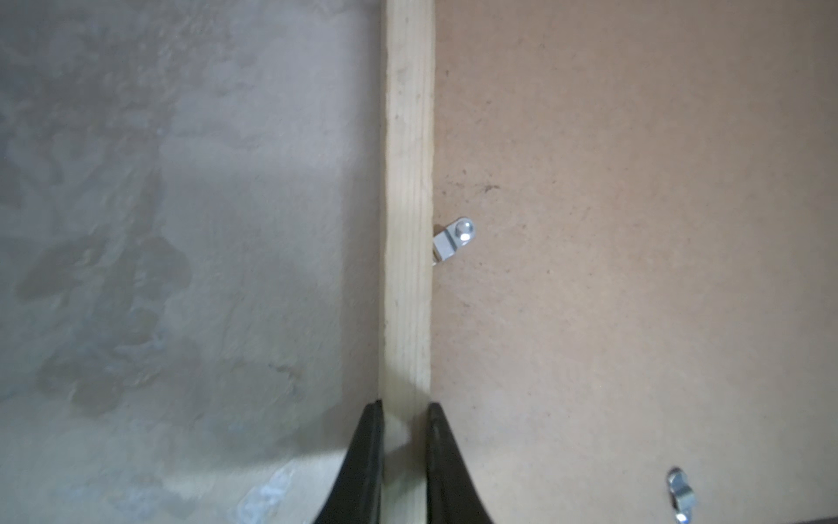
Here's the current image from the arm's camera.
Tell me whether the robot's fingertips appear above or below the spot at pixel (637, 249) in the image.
below
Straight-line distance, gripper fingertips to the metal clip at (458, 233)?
6.2 cm
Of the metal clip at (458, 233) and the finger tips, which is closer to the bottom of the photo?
the finger tips
